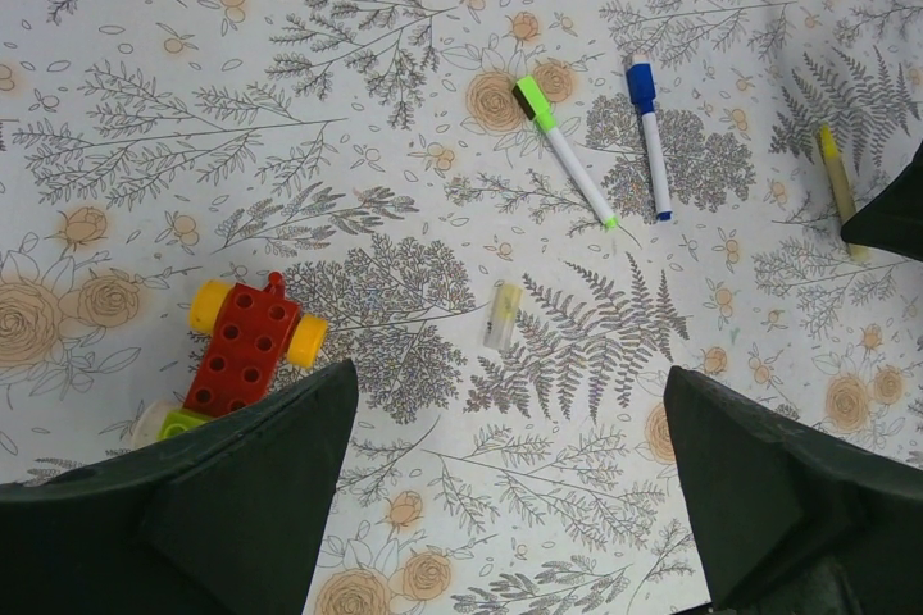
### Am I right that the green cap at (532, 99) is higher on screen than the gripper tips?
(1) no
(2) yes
2

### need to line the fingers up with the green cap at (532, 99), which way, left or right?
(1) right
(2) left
1

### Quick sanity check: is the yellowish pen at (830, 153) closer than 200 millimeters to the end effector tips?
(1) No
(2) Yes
1

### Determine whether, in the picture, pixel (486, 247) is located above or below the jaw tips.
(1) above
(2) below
1

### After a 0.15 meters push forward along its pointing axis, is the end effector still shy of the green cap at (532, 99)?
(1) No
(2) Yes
2

